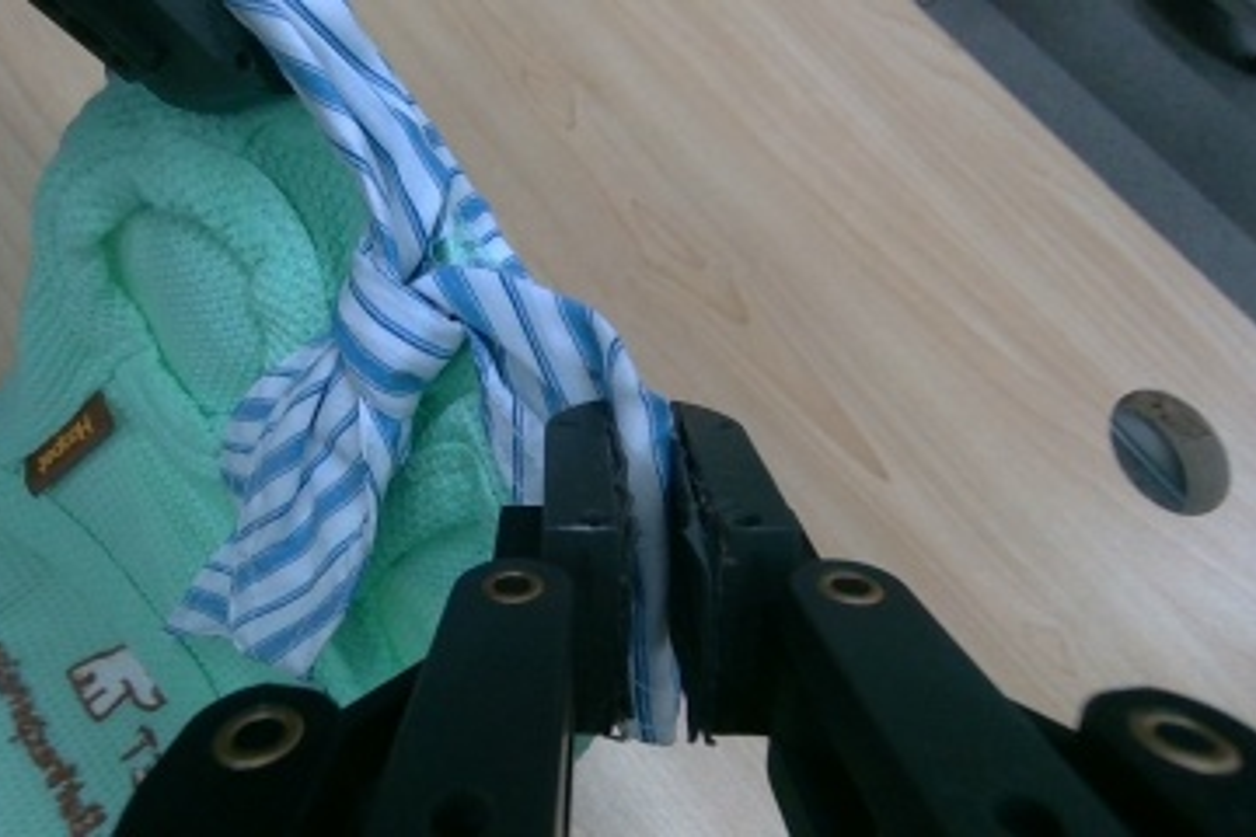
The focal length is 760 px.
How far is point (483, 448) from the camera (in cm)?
9.9
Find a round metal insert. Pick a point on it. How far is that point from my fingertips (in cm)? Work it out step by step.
Where the fingertips would meet: pixel (633, 476), depth ≈ 11.2 cm
Round metal insert: pixel (1170, 451), depth ≈ 27.7 cm
Ahead = object depth - fingertip depth = 27.7 - 11.2 = 16.5 cm
Right of the fingertips ≈ 21.1 cm
Down from the fingertips ≈ 0.3 cm
Straight-line distance = √(ahead² + right² + down²) = √(16.5² + 21.1² + 0.3²) = 26.8 cm
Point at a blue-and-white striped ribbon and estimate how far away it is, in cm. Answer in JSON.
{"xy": [395, 329], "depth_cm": 9.5}
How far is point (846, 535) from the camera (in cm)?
24.1
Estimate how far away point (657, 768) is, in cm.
20.7
